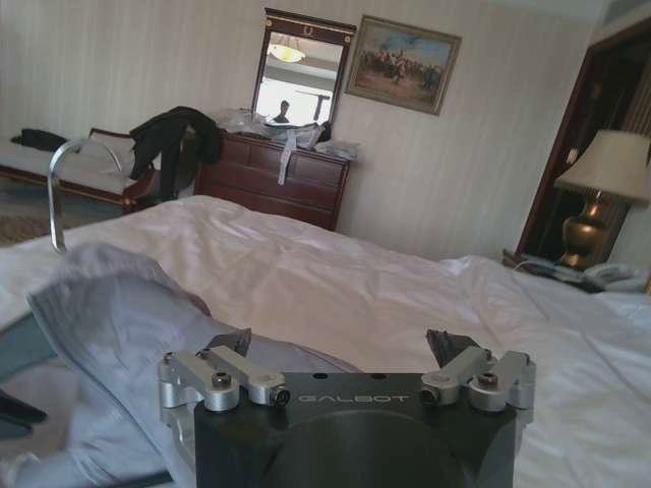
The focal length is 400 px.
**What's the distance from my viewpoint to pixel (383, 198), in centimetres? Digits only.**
352.2

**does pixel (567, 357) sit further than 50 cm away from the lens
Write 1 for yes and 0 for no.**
1

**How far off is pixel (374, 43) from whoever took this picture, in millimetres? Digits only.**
3236

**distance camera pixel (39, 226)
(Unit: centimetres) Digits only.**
266.8

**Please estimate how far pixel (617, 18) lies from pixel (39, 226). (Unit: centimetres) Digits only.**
424.0

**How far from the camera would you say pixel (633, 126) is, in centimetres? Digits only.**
229.1

